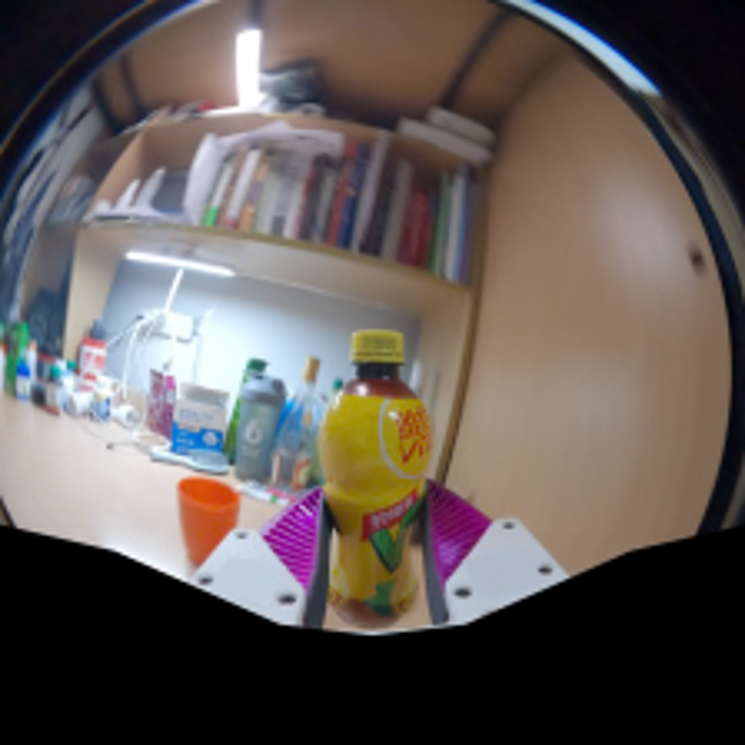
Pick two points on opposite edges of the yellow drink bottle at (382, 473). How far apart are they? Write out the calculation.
Real span ~ 3.9 cm
Edge pixels: (324, 473), (424, 473)
Span in the image = 424 - 324 = 100 px
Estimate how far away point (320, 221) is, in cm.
52.2
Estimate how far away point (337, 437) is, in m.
0.104
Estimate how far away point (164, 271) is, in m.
0.721
